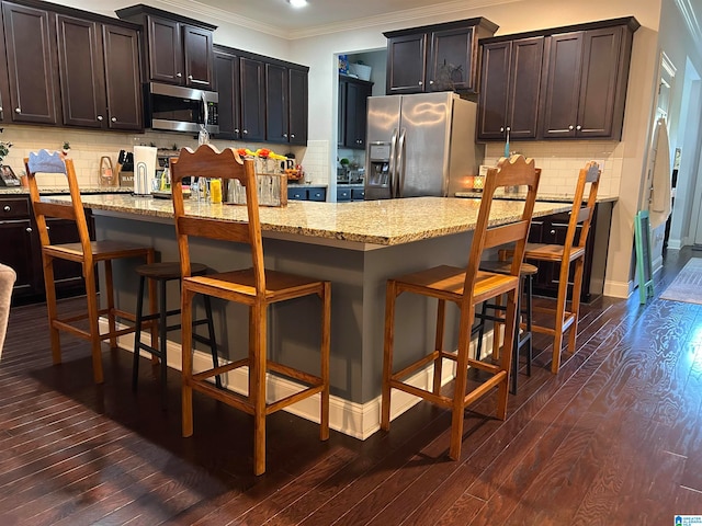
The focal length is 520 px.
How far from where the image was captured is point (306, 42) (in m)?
6.42

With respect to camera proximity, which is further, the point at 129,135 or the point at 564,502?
the point at 129,135

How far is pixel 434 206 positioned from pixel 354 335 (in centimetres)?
100

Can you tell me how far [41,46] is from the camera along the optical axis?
409 centimetres

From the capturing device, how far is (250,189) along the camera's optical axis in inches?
64.1

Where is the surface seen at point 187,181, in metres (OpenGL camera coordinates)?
(-1.29, 0.64, -4.08)

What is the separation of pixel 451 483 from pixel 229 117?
478 centimetres

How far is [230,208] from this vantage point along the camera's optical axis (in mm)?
2387

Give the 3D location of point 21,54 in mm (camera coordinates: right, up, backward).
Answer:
(-2551, 1617, -4000)

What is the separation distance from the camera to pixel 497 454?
6.56 feet

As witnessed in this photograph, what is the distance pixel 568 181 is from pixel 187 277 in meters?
4.00

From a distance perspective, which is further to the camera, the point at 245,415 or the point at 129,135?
the point at 129,135

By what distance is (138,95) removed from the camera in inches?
186

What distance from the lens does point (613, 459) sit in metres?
1.97

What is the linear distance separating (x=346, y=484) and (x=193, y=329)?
50.6 inches

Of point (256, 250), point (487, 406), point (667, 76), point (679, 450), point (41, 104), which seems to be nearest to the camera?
point (256, 250)

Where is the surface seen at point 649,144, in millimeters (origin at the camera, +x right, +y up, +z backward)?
(2657, 1058, -4594)

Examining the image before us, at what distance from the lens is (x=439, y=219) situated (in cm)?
206

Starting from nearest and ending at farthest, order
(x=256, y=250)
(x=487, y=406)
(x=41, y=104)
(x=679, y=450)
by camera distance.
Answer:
1. (x=256, y=250)
2. (x=679, y=450)
3. (x=487, y=406)
4. (x=41, y=104)

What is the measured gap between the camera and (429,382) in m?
2.54

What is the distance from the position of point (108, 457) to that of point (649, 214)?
5.03m

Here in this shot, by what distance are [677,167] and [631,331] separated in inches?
170

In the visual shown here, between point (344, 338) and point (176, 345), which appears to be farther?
point (176, 345)
